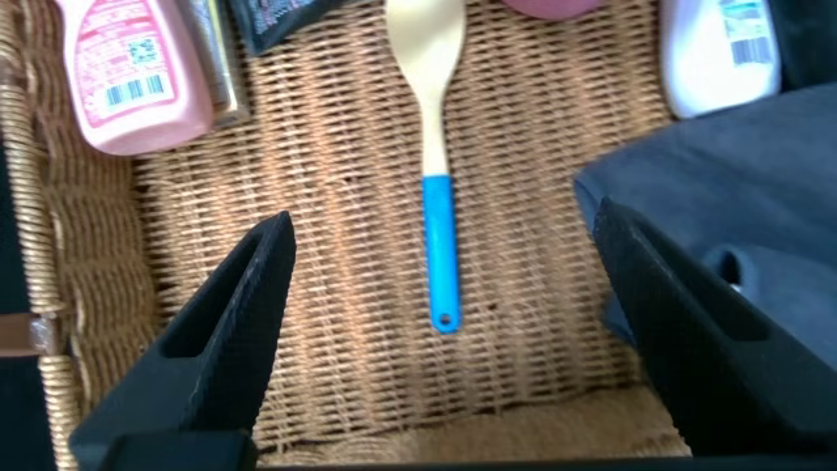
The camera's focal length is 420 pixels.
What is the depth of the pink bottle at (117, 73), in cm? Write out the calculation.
True size ≈ 5.2 cm
Edge pixels: (70, 83), (196, 58)
Size in pixels = sqrt((196 - 70)^2 + (83 - 58)^2) = 128 px
Distance = focal length * true size / size in pixels = 420 * 5.2 / 128 = 17.1 cm
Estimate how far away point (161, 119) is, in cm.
17.6
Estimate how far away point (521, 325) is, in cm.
22.2
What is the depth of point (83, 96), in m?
0.176
